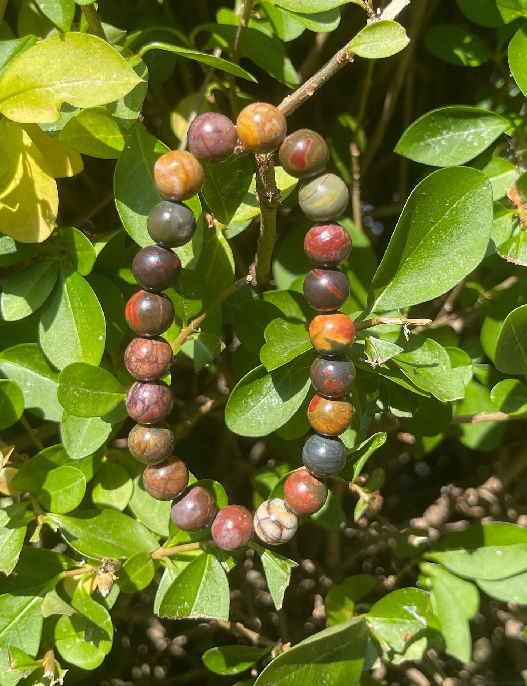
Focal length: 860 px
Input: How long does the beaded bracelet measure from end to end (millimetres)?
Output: 90
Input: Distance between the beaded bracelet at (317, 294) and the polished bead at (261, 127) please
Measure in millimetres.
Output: 36
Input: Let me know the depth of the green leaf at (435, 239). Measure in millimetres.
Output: 182
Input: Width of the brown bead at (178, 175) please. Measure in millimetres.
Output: 10
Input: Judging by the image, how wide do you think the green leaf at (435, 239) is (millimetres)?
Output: 19
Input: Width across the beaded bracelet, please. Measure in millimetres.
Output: 46
